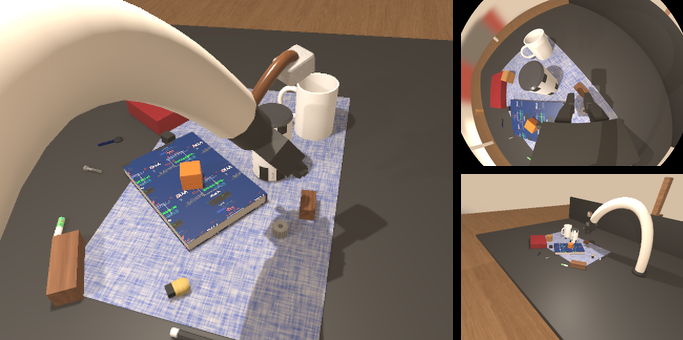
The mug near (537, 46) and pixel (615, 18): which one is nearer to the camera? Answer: mug near (537, 46)
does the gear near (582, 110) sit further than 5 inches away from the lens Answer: yes
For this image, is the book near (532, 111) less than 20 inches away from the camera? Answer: yes
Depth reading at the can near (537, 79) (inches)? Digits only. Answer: 5.1
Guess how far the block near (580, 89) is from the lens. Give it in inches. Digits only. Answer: 8.6
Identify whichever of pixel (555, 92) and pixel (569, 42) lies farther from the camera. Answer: pixel (569, 42)
